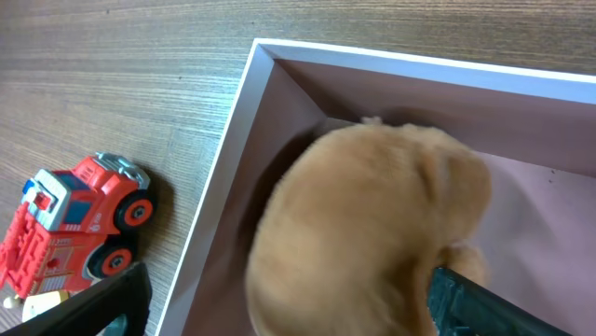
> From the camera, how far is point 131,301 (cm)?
8.1 centimeters or so.
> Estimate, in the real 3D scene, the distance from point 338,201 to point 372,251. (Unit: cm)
Somewhere around 2.0 centimeters.
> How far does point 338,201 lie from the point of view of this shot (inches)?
I'd say 4.2 inches.
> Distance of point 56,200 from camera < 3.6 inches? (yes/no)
No.
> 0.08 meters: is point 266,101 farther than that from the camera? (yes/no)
Yes.
